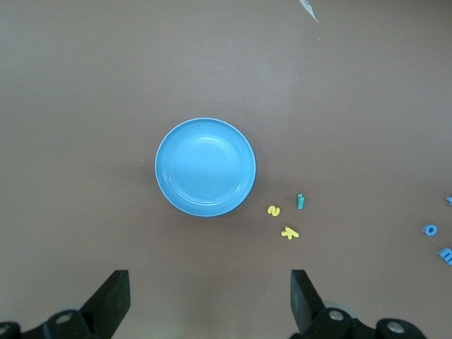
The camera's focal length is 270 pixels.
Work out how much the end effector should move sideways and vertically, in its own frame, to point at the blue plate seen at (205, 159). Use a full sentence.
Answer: Aligning the claw with the blue plate seen at (205, 159) in the tool frame takes 3.7 cm to the left and 5.5 cm up.
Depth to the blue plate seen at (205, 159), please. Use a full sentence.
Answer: The blue plate seen at (205, 159) sits 55.6 cm from the camera.
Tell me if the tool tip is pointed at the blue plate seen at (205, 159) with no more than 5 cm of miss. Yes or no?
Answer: no
